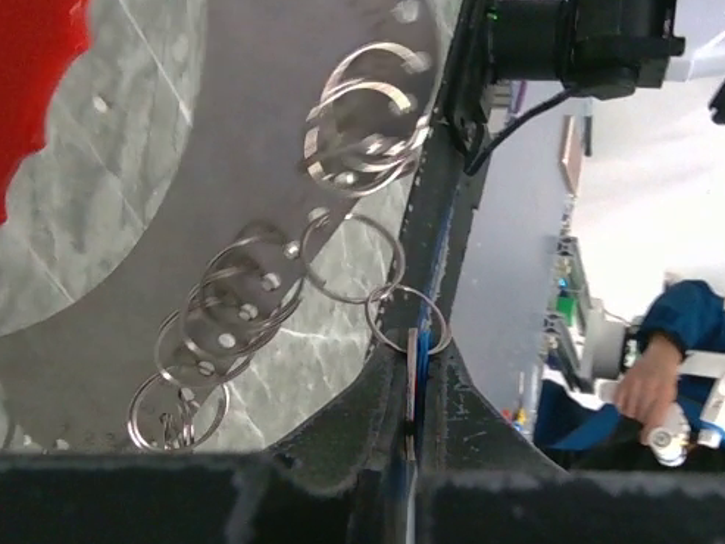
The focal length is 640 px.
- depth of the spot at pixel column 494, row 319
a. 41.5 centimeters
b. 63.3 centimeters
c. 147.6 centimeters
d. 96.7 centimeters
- b
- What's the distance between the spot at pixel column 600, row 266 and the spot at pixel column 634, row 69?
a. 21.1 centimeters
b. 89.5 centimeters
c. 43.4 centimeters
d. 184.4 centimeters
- d
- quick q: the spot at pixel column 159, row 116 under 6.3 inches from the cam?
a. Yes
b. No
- b
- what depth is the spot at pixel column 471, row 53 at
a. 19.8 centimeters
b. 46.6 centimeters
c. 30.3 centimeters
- b
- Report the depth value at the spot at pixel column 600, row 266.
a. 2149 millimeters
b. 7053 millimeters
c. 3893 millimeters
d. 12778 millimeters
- a
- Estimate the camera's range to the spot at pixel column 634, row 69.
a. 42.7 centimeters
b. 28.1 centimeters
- a
